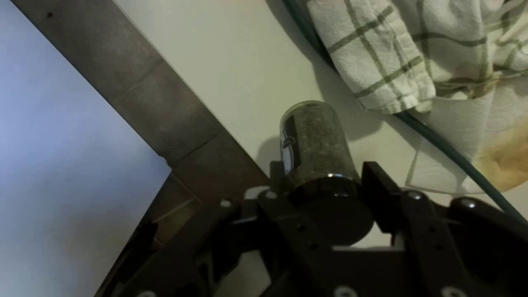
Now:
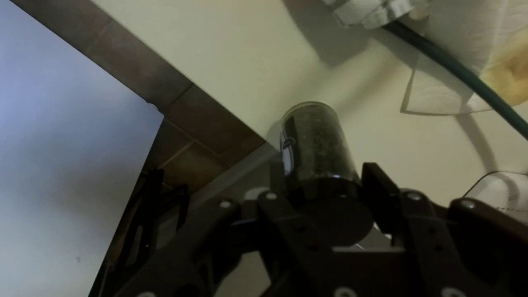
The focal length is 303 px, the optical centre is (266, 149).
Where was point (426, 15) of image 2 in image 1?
[429, 110]
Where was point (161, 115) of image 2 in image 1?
[169, 169]
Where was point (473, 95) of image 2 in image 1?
[467, 178]
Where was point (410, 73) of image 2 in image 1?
[414, 153]
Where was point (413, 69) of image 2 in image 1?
[417, 150]
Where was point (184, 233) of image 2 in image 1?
on the gripper
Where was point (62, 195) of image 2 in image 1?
[61, 234]
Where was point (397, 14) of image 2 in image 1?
[407, 106]
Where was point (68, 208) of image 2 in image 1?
[63, 248]
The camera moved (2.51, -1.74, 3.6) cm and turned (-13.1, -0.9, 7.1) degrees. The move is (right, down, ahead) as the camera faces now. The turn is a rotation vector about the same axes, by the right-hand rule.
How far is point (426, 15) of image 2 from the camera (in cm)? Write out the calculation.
Match in image 1: (429, 110)
Lens distortion: small
Without the rotation = (429, 110) rotated by (13.1, 0.9, -7.1) degrees = (435, 13)
Disparity in x = 435 - 426 = 9 px, too small to triangulate
Depth by eye ~ 18.0 cm
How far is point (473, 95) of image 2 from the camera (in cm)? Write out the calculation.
Match in image 1: (467, 178)
Lens distortion: small
Without the rotation = (467, 178) rotated by (13.1, 0.9, -7.1) degrees = (475, 82)
Disparity in y = 82 - 95 = -13 px
Pixels from centre = 82 - 149 = -67 px
Depth = (focal length * move down - pixels from centre * move ahead) / disparity = (303 * (-1.74) - (-67) * 3.6) / (-13) = (-527.22 - (-241.2)) / (-13) = -286.02 / (-13) = 22.0 cm
